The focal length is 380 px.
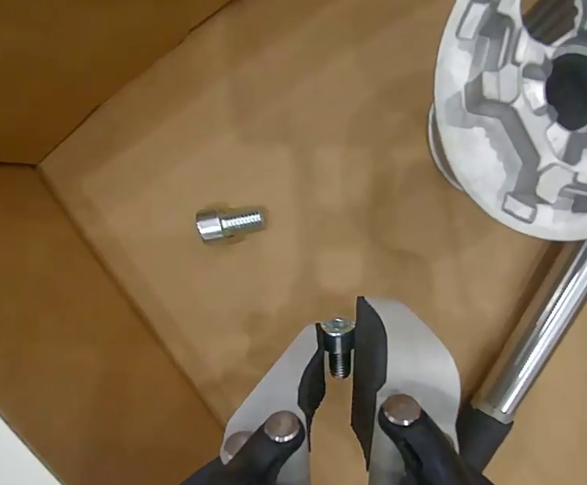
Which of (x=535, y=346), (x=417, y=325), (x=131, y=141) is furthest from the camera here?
(x=131, y=141)

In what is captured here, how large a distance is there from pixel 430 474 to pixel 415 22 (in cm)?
12.8

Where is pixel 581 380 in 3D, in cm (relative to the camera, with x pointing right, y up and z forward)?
(11.8, -5.6, 13.0)

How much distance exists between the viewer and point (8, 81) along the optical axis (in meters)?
0.10

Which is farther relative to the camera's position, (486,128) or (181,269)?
(181,269)

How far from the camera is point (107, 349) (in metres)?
0.14

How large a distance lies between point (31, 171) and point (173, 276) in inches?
2.42

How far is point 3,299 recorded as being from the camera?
122mm

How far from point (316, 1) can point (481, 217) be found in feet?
0.29

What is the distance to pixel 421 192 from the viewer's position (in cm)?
13.1

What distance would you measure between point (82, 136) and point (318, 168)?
0.08 meters

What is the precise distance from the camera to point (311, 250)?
142 millimetres

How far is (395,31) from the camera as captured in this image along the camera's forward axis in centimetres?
12.2

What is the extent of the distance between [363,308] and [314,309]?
0.121ft

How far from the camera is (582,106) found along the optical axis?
2.86 inches

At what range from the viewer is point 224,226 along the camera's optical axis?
0.445 ft

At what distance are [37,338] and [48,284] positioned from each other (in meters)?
0.02

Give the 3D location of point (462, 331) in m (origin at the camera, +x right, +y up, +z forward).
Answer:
(0.065, -0.036, 0.137)

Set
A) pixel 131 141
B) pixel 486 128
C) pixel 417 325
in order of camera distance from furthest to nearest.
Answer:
pixel 131 141, pixel 417 325, pixel 486 128

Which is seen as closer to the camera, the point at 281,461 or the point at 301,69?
the point at 281,461

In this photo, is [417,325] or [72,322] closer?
[417,325]

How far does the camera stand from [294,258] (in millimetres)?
144

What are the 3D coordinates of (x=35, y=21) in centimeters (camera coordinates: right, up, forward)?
(-5.5, 4.7, 9.2)
